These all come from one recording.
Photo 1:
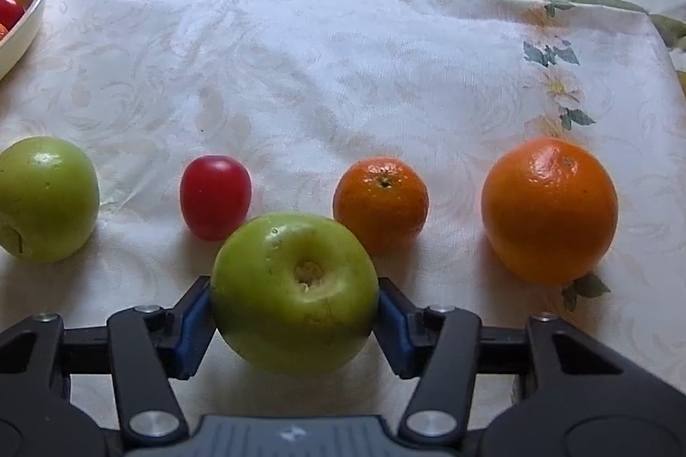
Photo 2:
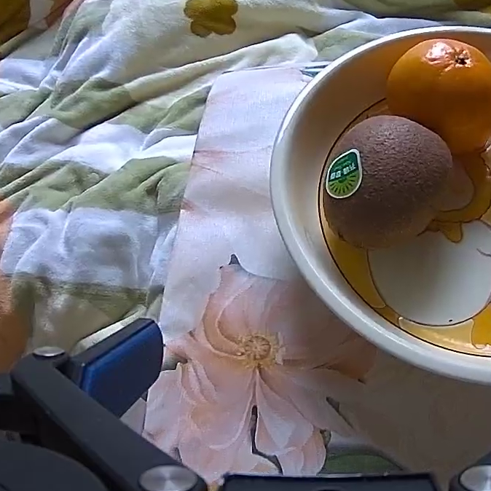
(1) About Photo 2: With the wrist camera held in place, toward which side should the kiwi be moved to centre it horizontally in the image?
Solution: left
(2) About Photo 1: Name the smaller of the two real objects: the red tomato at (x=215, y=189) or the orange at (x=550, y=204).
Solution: red tomato
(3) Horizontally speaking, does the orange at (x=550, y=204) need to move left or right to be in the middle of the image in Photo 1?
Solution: left
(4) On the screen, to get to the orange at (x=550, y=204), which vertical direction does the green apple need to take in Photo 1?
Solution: up
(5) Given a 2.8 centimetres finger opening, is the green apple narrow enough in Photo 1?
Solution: no
